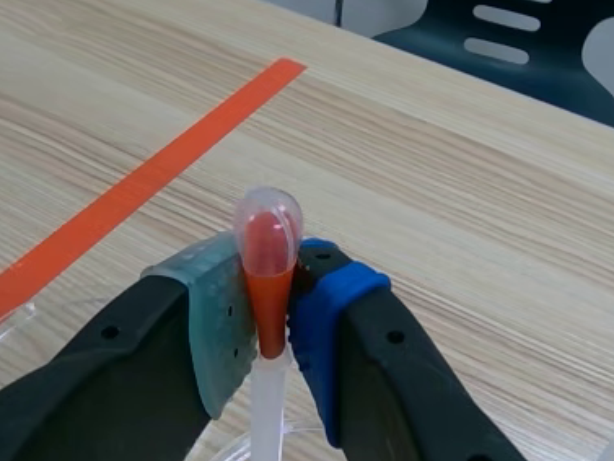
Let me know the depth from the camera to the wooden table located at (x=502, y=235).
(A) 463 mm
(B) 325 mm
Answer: (B) 325 mm
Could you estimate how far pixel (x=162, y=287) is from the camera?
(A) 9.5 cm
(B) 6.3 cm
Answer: (A) 9.5 cm
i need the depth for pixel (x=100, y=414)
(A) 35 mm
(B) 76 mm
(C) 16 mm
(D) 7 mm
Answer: (B) 76 mm
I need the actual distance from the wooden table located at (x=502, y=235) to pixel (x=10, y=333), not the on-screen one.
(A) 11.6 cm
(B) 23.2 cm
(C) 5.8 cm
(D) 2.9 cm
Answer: (B) 23.2 cm
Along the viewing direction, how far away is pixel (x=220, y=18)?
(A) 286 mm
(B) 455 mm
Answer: (B) 455 mm
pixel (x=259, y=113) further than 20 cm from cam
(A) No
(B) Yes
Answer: (B) Yes
